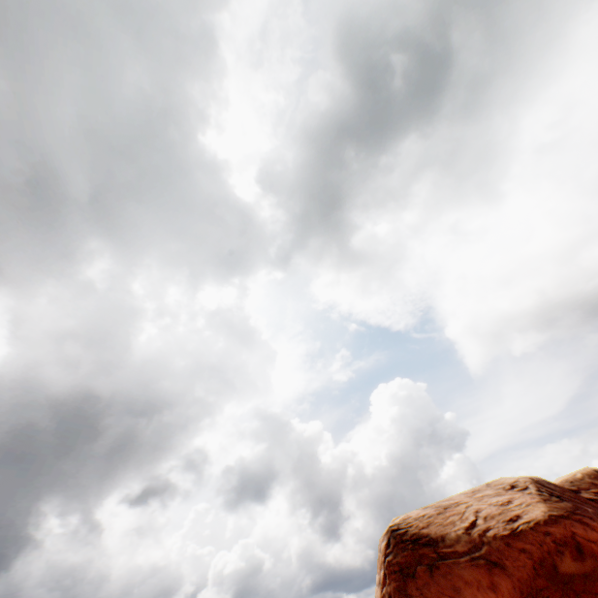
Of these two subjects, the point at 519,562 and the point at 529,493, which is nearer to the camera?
the point at 519,562

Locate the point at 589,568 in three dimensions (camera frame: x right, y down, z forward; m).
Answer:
(11.39, 10.52, 12.01)

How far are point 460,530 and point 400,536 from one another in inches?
109

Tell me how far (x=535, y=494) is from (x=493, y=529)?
3668mm

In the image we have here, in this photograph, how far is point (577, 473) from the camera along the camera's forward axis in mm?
20140

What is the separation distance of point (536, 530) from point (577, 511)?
3.10 meters

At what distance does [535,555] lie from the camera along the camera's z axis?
39.6 feet

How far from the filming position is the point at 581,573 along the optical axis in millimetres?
11953

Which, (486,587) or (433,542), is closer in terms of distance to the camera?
(486,587)

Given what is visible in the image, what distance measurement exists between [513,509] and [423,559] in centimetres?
488

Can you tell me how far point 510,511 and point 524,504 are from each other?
39.4 inches

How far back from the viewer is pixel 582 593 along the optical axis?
11.7 meters

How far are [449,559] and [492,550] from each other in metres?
1.81

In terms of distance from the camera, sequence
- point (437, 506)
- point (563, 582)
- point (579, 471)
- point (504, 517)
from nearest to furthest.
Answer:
point (563, 582) < point (504, 517) < point (437, 506) < point (579, 471)

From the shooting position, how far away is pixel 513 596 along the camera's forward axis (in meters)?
11.6

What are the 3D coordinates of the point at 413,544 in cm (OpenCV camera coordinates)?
(536, 1137, 1437)

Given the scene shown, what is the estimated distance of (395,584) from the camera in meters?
13.8

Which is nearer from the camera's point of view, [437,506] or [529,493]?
[529,493]

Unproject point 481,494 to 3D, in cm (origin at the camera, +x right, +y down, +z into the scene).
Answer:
(1031, 1102, 1737)

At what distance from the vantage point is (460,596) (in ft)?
39.4

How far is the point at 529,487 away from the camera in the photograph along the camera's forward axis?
1630 cm

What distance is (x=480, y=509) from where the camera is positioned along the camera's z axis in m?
15.1

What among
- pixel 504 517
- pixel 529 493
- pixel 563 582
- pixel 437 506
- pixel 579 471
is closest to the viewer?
pixel 563 582
